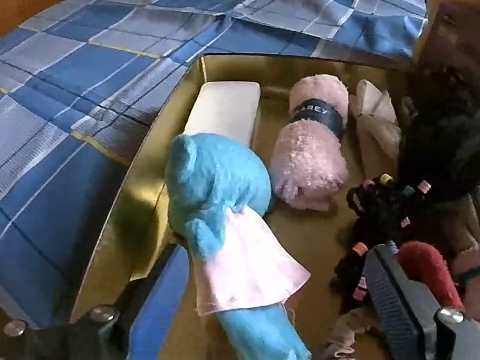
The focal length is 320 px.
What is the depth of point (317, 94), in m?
0.263
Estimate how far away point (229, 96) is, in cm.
29.5
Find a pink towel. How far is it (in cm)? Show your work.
Position in the image: (309, 171)
Endpoints: (276, 142), (340, 142)
Apparent size = 340 − 276 = 64 px
Actual size ≈ 4.7 cm
Distance = focal length × actual size / apparent size = 320 × 4.7 / 64 = 23.5 cm
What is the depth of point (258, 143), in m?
0.282
